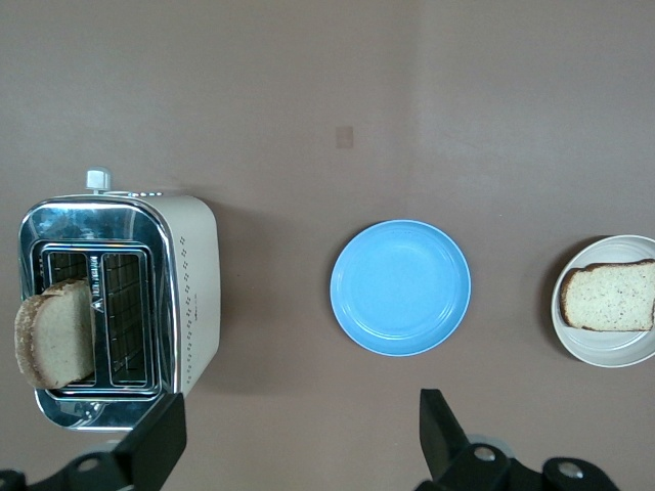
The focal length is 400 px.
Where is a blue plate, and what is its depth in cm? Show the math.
Position in the image: (401, 276)
Endpoints: (331, 287), (470, 287)
Apparent span = 470 - 331 = 139 px
Actual span ≈ 19.7 cm
Depth = focal length * actual span / apparent span = 400 * 19.7 / 139 = 56.7 cm
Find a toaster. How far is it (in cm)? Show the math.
Position in the image: (144, 248)
Endpoints: (119, 191), (119, 430)
Apparent span = 430 - 191 = 239 px
Actual span ≈ 24.9 cm
Depth = focal length * actual span / apparent span = 400 * 24.9 / 239 = 41.7 cm
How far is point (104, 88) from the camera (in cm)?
53.2
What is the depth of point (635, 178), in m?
0.563
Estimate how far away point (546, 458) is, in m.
0.628
